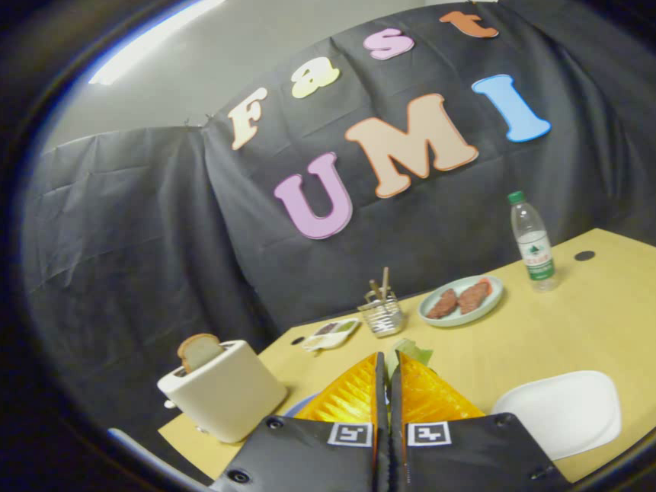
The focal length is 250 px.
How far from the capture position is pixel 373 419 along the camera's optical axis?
0.235 ft

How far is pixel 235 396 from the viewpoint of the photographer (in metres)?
0.341

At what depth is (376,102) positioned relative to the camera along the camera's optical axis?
752mm

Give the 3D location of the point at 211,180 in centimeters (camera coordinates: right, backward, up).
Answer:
(-61.1, -113.6, 37.6)

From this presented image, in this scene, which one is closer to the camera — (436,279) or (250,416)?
(250,416)

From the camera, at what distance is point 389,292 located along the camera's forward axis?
1.934 feet

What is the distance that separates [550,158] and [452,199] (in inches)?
14.85

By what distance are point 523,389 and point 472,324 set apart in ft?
0.780

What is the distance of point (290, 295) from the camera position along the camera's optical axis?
1058 millimetres

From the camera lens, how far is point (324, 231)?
0.946m

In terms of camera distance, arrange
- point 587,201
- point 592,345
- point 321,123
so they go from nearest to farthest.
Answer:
point 592,345 < point 587,201 < point 321,123

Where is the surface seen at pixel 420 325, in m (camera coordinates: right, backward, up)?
(0.205, -0.519, -0.212)

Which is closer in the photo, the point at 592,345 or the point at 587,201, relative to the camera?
the point at 592,345

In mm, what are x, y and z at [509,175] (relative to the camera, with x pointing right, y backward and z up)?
(545, -600, 269)

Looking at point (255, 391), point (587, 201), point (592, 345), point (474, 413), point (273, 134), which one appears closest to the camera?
point (474, 413)

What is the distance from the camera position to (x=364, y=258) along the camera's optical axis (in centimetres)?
88.9

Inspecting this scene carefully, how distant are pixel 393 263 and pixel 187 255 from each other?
2.736 ft

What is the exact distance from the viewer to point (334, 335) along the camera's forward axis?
67.0cm

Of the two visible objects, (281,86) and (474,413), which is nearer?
(474,413)

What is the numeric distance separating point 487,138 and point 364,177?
444 mm

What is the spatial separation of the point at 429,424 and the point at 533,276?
0.479 m

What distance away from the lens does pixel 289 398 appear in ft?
1.422

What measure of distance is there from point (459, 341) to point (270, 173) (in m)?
0.971
